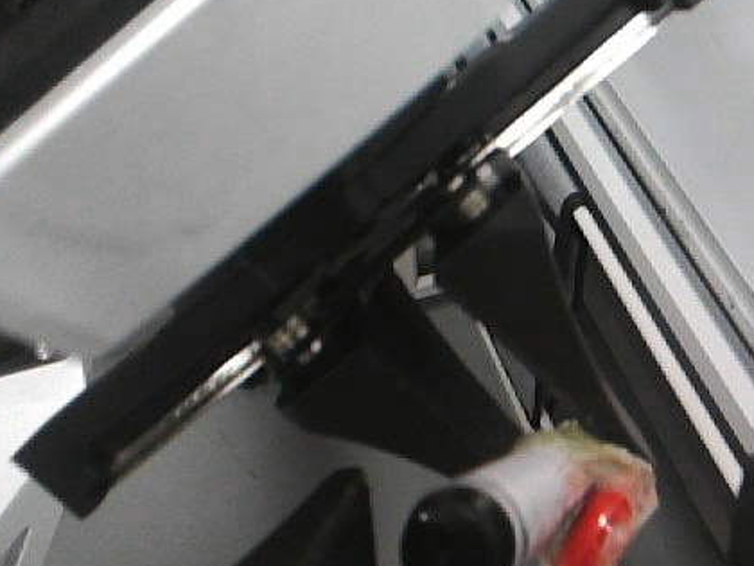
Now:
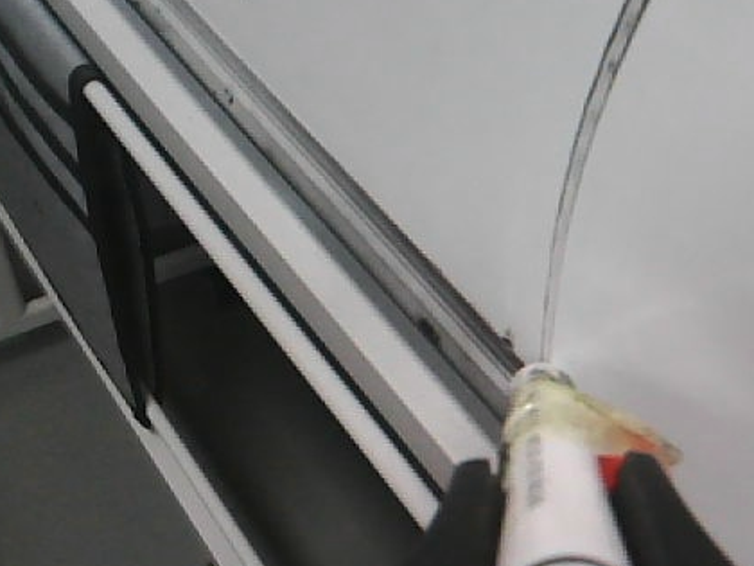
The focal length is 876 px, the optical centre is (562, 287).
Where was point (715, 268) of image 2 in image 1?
out of view
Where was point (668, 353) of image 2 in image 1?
out of view
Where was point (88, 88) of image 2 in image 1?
[579, 213]
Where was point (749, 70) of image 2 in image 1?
out of view
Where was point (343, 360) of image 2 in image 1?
out of view
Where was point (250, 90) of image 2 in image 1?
[750, 306]
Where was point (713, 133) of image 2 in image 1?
out of view
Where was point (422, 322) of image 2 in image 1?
out of view
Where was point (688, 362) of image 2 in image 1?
out of view
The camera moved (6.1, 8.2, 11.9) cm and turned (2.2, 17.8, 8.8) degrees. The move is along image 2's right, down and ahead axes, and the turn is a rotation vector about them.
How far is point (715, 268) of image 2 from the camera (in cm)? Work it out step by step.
Same point in image 1: out of view, so can't triangulate
Estimated depth ≈ 16.5 cm
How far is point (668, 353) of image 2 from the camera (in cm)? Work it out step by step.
Same point in image 1: out of view, so can't triangulate
Estimated depth ≈ 18.4 cm
